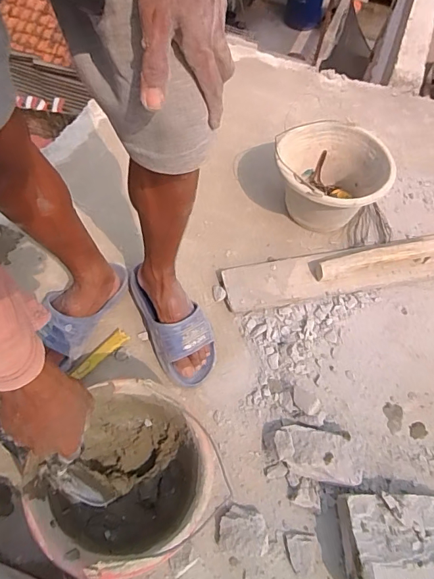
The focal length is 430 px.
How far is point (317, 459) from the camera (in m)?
0.719
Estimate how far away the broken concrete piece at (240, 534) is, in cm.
67.7
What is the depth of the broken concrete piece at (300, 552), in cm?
67.3
